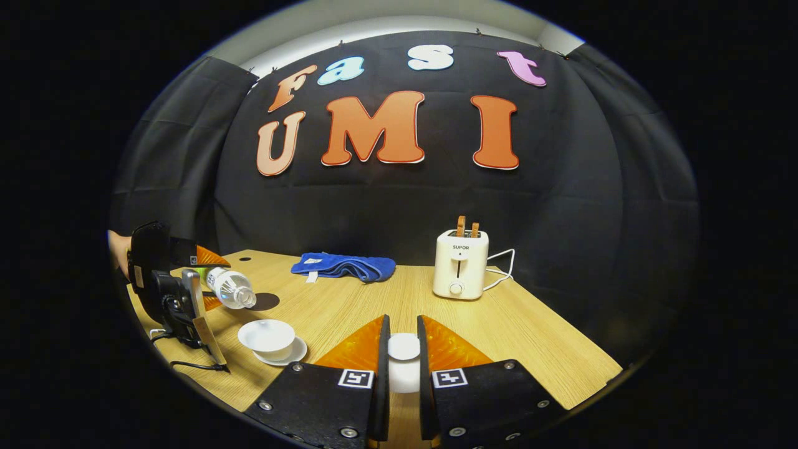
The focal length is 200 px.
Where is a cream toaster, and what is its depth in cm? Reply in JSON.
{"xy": [459, 271], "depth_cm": 40.6}
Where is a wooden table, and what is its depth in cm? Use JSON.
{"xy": [529, 337], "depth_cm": 23.8}
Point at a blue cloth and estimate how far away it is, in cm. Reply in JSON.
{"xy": [343, 266], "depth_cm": 59.9}
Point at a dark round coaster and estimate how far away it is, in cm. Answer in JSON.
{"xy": [267, 302], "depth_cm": 37.1}
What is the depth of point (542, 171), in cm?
47.7
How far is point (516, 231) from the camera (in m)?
0.554
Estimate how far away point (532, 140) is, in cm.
46.0
